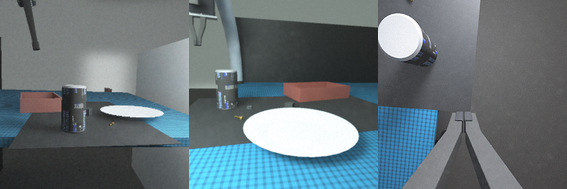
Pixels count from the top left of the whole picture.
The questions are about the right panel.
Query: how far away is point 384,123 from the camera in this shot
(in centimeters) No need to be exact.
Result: Its depth is about 31 centimeters.
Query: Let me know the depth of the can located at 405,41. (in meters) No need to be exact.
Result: It's roughly 0.17 meters from the lens.
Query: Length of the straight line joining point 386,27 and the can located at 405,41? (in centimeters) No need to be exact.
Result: That's roughly 3 centimeters.
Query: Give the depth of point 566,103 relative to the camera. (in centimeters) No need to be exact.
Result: The depth is 112 centimeters.
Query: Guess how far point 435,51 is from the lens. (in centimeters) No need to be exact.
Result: Approximately 26 centimeters.
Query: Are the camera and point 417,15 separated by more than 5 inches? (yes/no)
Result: yes
